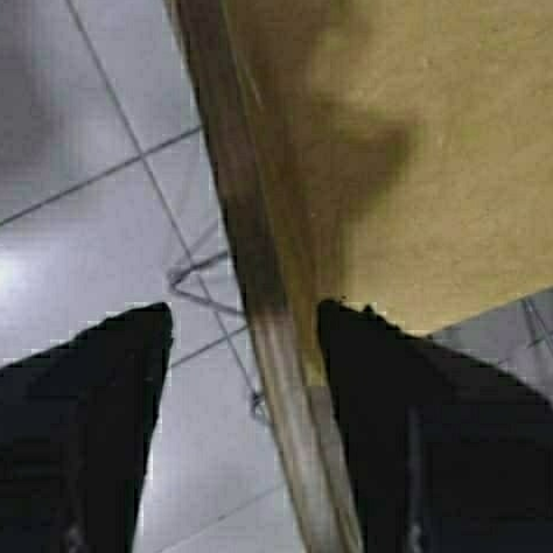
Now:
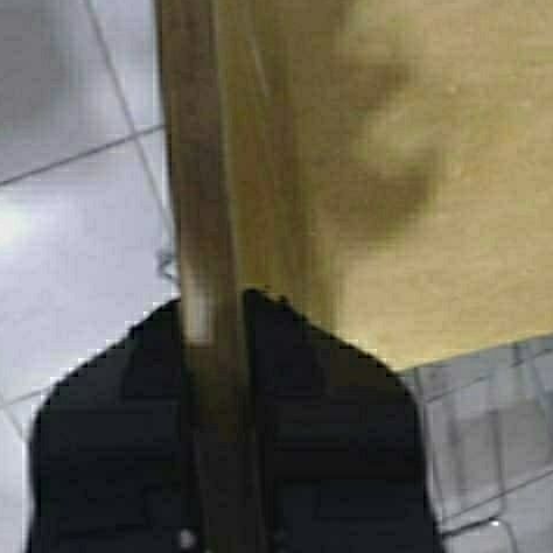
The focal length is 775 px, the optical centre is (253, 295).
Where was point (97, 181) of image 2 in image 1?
[108, 203]
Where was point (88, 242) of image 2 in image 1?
[105, 263]
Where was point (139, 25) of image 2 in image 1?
[134, 49]
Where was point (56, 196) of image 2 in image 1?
[71, 221]
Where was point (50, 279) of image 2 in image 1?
[73, 303]
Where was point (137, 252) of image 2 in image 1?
[153, 268]
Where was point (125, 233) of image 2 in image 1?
[140, 251]
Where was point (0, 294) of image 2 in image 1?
[26, 323]
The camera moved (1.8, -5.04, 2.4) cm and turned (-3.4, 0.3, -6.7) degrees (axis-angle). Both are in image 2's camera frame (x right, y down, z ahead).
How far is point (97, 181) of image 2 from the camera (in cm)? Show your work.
Same point in image 1: (108, 203)
Lens distortion: small
With the camera's turn undone = (108, 203) rotated by (3.4, -0.3, 6.7) degrees = (117, 139)
Parallax in y = 139 − 181 = -42 px
Pixels from centre = 139 − 295 = -156 px
Depth = (focal length × move down − pixels from centre × move ahead) / parallax = (775 × (-5.04) − (-156) × 2.4) / (-42) = (-3906 − (-374.4)) / (-42) = -3531.6 / (-42) = 84.1 cm
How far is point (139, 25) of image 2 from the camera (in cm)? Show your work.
Same point in image 1: (134, 49)
Lens distortion: small
With the camera's turn undone = (134, 49) rotated by (3.4, -0.3, 6.7) degrees = (160, -16)
Parallax in y = -16 − 25 = -41 px
Pixels from centre = -16 − 295 = -311 px
Depth = (focal length × move down − pixels from centre × move ahead) / parallax = (775 × (-5.04) − (-311) × 2.4) / (-41) = (-3906 − (-746.4)) / (-41) = -3159.6 / (-41) = 77.1 cm
